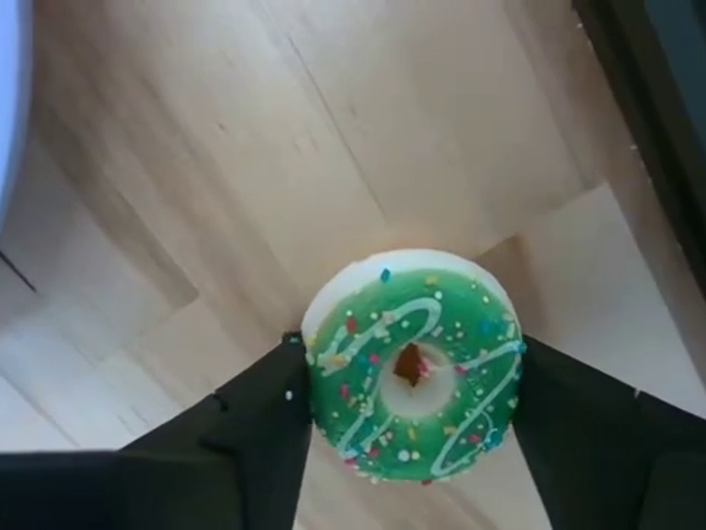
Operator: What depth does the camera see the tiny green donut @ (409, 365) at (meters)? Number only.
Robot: 0.100
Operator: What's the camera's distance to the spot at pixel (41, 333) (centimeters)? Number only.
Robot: 10.9
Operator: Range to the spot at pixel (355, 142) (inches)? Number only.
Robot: 3.9
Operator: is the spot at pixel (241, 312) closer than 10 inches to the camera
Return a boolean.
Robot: True
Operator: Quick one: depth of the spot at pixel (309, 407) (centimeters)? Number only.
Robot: 9.5
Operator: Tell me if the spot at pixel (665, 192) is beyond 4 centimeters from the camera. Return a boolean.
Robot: True
